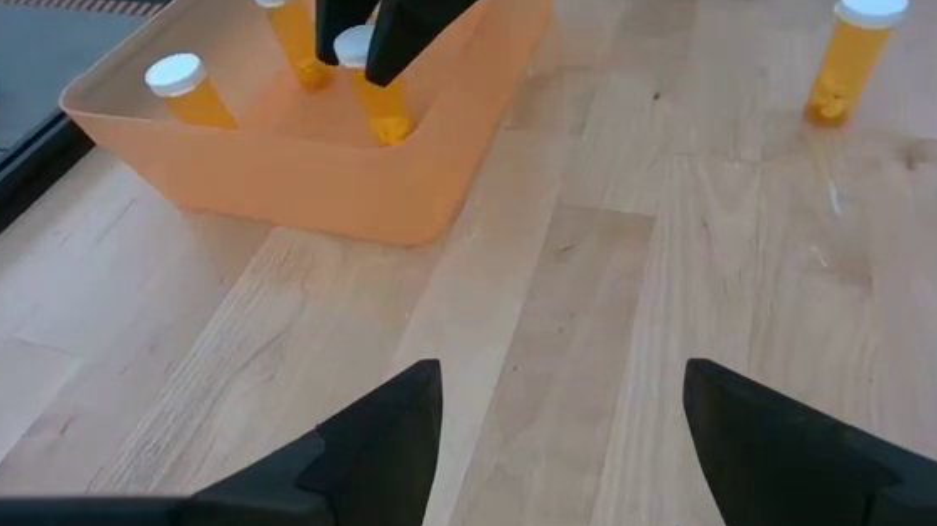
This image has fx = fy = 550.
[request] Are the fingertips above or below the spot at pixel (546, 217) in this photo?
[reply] The fingertips appear below the spot at pixel (546, 217) in the photo.
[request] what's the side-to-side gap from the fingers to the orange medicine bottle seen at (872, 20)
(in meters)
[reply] Should be 0.144 meters to the right.
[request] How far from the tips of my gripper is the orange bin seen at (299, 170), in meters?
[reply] I estimate 0.170 meters.
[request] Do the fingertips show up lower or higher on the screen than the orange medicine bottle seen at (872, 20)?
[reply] The fingertips are lower in the camera image.
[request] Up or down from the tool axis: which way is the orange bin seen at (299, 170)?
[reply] It's up in the gripper's frame.
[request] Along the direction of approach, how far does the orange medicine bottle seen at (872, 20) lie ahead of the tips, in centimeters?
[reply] Around 16.5 centimeters forward.
